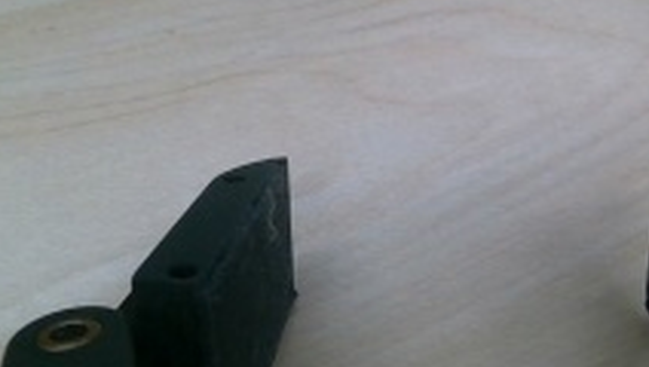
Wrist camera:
From the viewpoint of this photo, pixel column 546, row 175 is 11.5 centimetres away.
The estimated depth of pixel column 218, row 322 from the camera is 6.8 centimetres.
Pixel column 203, row 145 and pixel column 546, row 175 sit about 6.2 centimetres from each other.
Measured in 3D, the distance from pixel column 228, row 350 to pixel column 240, row 200 is 1.9 centimetres.
Pixel column 332, row 331 lies at roughly 10.5 centimetres from the camera.
From where the picture was taken, pixel column 13, row 166 is about 12.4 centimetres away.
Along the camera's viewing axis, pixel column 240, row 200 is 8.1 centimetres out.
